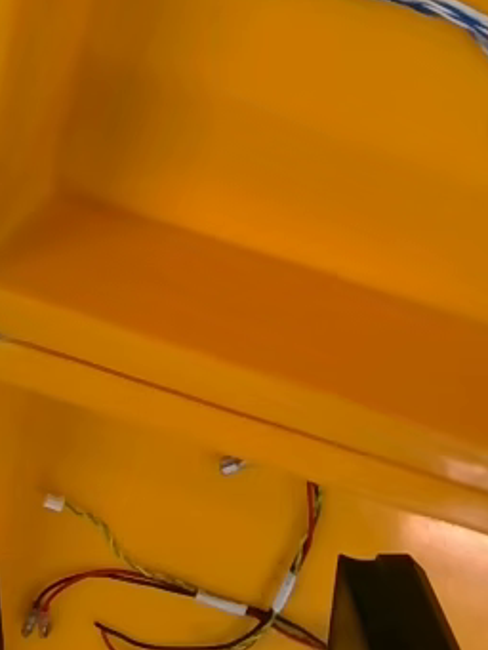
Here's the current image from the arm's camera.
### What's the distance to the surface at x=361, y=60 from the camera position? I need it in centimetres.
Looks like 23.2 centimetres.

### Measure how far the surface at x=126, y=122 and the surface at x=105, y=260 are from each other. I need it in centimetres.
About 4.9 centimetres.

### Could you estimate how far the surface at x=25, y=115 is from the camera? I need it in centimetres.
It's roughly 20.8 centimetres from the lens.

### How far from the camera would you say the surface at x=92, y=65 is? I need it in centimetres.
It's 23.9 centimetres away.

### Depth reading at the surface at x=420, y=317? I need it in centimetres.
It's about 27.1 centimetres away.

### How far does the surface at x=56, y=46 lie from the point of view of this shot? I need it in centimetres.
About 21.7 centimetres.

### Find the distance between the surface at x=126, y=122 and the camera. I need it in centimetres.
It's about 24.9 centimetres away.

